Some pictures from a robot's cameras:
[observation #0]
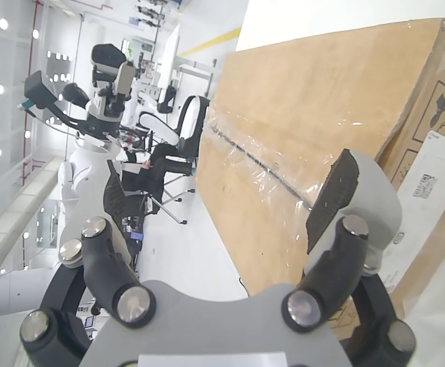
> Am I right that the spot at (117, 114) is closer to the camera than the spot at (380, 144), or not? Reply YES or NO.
NO
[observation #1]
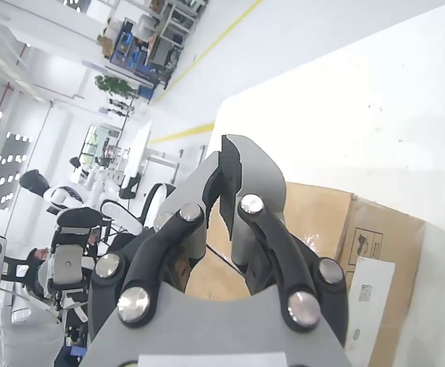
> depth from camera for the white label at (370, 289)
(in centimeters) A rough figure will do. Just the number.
22
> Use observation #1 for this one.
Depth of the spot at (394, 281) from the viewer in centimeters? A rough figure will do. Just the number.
24
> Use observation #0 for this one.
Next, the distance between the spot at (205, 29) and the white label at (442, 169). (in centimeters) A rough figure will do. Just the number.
365
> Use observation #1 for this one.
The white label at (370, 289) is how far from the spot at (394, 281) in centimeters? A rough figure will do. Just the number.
5
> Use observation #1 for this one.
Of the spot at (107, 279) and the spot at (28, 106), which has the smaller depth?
spot at (107, 279)
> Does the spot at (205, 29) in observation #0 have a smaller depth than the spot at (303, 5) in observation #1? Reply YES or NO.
NO
